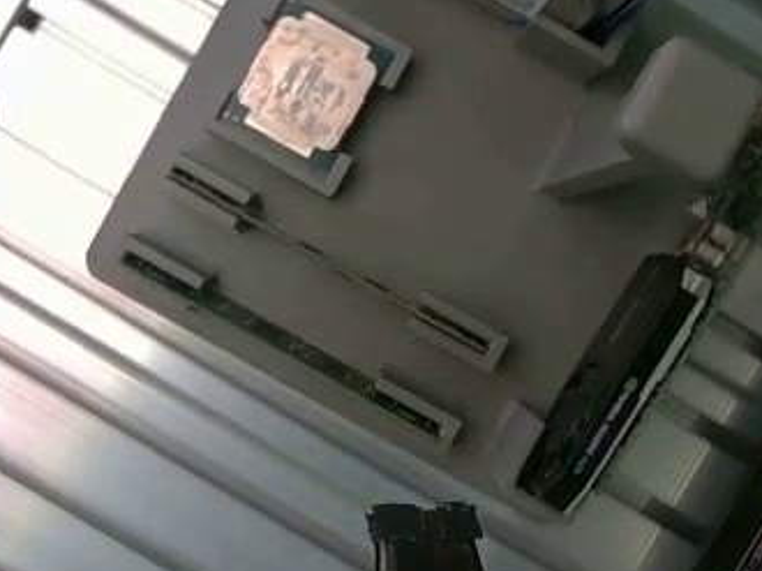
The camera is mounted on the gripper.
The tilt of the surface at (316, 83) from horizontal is 1 deg.
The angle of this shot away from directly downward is 2 deg.
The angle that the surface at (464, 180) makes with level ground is 1 deg.
